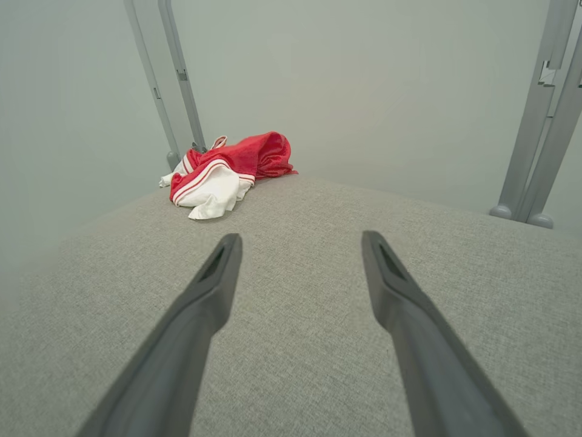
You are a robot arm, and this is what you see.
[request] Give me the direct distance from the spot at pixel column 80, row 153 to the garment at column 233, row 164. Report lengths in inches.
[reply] 26.4 in.
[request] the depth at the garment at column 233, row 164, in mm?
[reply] 448 mm.
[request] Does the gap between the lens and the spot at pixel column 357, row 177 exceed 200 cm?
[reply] No.
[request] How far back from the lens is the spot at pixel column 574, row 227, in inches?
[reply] 20.7 in.
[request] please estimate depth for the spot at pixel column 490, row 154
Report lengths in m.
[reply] 0.562 m.
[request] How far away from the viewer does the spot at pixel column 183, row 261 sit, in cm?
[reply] 31.8 cm.
